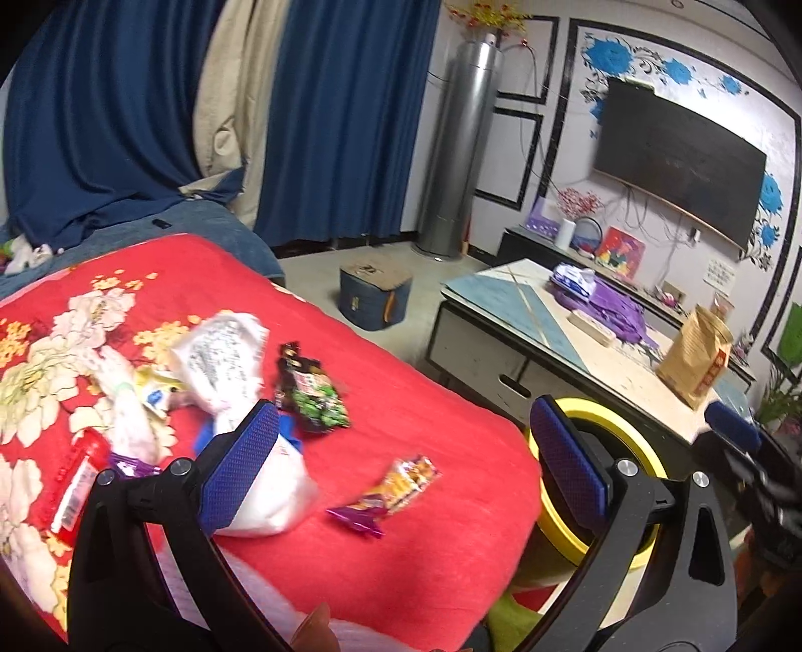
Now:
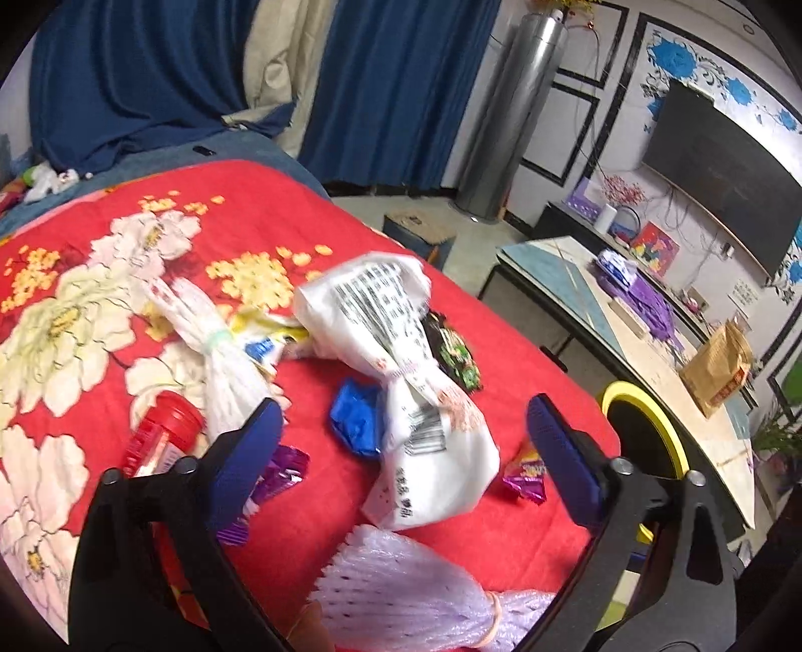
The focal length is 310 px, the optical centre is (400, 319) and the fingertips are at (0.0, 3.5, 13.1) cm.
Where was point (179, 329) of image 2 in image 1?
[101, 384]
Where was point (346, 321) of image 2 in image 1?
[190, 370]
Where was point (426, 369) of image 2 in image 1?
[234, 406]
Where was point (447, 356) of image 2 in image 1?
[304, 397]
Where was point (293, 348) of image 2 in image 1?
[180, 397]
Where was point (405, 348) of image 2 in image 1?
[224, 390]
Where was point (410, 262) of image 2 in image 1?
[243, 317]
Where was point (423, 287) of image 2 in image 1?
[256, 337]
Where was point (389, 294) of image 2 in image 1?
[217, 346]
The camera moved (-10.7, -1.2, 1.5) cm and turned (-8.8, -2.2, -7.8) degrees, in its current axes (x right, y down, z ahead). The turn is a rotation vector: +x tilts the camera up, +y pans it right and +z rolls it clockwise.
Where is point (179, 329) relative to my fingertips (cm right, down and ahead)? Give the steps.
In image 1: (101, 384)
Lens distortion: too large to triangulate
Depth by eye ≈ 16.0 cm
Right of the camera ≈ -14.1 cm
Down from the camera ≈ 0.7 cm
Offset = (right, down, depth) − fingertips = (-14.1, 0.7, 16.0) − (0.0, 3.5, 13.1) = (-14.1, -2.8, 2.9) cm
Is that point where the fingertips would close? no
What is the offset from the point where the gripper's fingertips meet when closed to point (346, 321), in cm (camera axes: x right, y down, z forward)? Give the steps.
In image 1: (190, 370)
Lens distortion: too large to triangulate
Depth by eye ≈ 16.2 cm
Right of the camera = (x − centre x) × depth / focal length = (346 − 400) × 16.2 / 310 = -2.8 cm
Down from the camera = (y − centre y) × depth / focal length = (321 − 319) × 16.2 / 310 = 0.1 cm
Offset = (right, down, depth) − fingertips = (-2.8, 0.1, 16.2) − (0.0, 3.5, 13.1) = (-2.8, -3.4, 3.1) cm
Is that point where the fingertips would close? no
